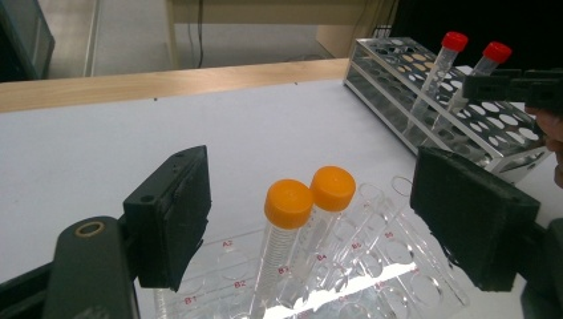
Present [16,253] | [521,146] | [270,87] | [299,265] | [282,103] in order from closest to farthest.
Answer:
[299,265] → [16,253] → [521,146] → [282,103] → [270,87]

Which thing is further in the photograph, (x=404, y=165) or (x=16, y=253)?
(x=404, y=165)

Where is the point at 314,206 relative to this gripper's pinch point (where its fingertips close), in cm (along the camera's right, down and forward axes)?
(0.6, 1.6, 2.6)

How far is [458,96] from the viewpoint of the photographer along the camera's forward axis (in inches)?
12.25

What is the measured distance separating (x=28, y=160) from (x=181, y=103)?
161 millimetres

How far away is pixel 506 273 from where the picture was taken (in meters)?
0.070

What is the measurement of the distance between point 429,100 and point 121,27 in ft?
7.602

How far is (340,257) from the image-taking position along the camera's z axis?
0.239 meters

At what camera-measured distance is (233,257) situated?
224 mm

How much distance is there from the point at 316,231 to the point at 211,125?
0.223m

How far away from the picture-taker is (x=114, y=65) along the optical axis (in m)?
1.661

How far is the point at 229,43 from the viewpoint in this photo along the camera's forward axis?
80.79 inches

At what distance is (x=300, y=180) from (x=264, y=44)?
2022mm

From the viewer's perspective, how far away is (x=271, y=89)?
1.346 ft

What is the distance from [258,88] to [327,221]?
30.2cm

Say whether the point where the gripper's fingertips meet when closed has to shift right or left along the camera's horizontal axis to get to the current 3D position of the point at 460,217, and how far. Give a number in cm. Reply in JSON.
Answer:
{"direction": "right", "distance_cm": 4.0}

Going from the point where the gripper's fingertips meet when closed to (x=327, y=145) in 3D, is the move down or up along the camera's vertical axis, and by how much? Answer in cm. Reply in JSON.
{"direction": "up", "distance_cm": 2.2}

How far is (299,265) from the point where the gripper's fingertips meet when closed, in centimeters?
7.0

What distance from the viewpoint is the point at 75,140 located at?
11.36 inches

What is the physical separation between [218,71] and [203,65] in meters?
1.411

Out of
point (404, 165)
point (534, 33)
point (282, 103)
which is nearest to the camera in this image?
point (404, 165)

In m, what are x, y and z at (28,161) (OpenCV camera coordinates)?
(-0.231, 0.003, 0.262)

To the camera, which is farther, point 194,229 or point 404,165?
point 404,165

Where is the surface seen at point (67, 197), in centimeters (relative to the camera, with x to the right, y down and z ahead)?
(-18.0, 3.3, 24.2)

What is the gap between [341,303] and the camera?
0.210 meters

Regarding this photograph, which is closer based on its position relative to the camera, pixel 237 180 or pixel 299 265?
pixel 299 265

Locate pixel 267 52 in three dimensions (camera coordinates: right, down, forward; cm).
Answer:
(-8.8, -74.9, 202.7)
